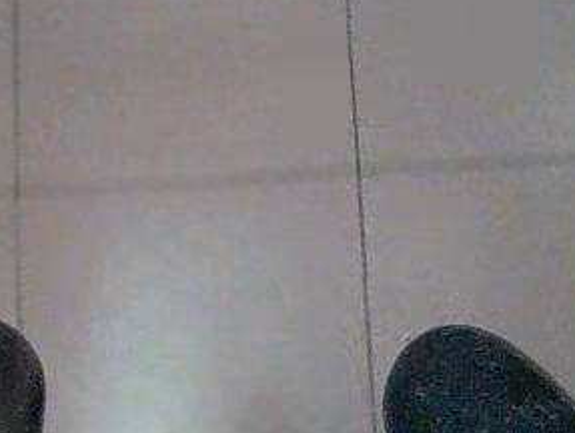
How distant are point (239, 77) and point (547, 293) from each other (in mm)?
301

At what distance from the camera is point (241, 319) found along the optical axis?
2.167 ft

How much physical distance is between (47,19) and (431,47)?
0.33 m

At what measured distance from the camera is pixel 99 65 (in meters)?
0.70

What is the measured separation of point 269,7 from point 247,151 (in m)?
0.13

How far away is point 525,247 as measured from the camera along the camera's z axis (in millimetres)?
675

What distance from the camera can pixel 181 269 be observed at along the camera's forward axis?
664 millimetres

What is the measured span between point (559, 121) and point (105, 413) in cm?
43.1

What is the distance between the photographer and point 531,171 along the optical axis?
2.249ft

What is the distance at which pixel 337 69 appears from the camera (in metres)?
0.69

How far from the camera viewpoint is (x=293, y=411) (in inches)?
25.54

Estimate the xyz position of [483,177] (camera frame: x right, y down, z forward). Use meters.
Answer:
(0.153, -0.030, 0.682)

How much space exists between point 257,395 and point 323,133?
0.22m

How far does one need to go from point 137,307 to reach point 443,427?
593 mm

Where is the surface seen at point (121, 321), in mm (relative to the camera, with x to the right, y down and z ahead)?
(-138, 86, 657)

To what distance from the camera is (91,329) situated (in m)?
0.66

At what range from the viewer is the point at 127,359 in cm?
65.0

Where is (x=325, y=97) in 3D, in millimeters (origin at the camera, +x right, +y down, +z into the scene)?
(29, -97, 689)
